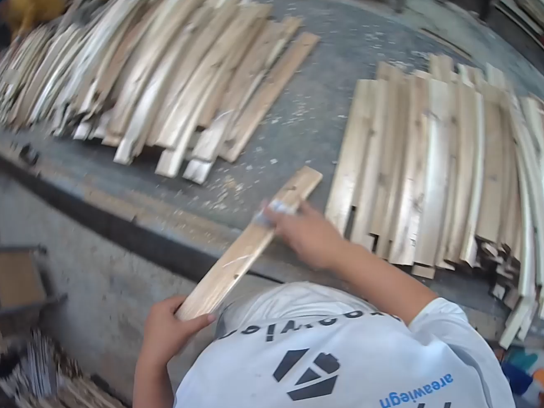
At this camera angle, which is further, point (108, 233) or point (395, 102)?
point (108, 233)

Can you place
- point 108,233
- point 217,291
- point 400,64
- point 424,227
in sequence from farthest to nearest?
point 108,233, point 400,64, point 424,227, point 217,291

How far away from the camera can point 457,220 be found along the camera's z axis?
41.7cm

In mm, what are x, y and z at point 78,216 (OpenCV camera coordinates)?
(-1354, 46, 1393)

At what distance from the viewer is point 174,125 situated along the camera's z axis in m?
0.51

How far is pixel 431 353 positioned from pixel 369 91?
0.61 m

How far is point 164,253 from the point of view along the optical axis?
128.8cm

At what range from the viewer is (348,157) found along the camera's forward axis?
0.56 metres

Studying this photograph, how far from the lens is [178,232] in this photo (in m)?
0.57

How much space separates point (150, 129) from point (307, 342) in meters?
0.51

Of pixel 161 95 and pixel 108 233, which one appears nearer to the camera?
pixel 161 95

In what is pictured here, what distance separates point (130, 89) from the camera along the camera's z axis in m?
0.46

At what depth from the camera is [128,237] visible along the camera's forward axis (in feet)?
4.47

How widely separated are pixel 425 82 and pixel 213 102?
0.51m

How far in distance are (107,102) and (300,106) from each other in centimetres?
47.8

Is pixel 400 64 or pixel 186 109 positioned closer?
pixel 186 109

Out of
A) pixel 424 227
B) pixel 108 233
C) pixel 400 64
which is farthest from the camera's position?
pixel 108 233

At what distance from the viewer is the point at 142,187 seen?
1.945 feet

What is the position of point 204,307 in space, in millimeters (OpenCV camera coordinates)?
(-111, 164, 376)

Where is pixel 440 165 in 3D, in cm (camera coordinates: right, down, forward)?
(36.3, -9.4, 46.2)

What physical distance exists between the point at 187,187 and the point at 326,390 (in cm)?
52.5

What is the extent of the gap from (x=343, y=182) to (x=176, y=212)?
39.3 centimetres

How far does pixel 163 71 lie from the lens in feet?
1.61
